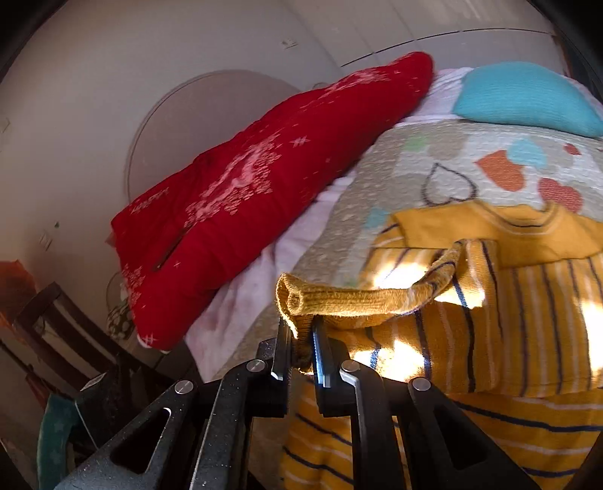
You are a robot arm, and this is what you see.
> Between the spot at <446, 198> and the spot at <185, 193>, what's closest to the camera?
Comparing how far the spot at <446, 198> and the spot at <185, 193> are from the camera, the nearer is the spot at <446, 198>.
> From the camera's point of view, how much farther is the spot at <378, 68> than the red quilt at <241, 196>, in mm?
The depth offset of the spot at <378, 68> relative to the red quilt at <241, 196> is 156 millimeters.
> Range to the spot at <205, 366>, in mm?
The camera sees the spot at <205, 366> at a depth of 363 millimeters.
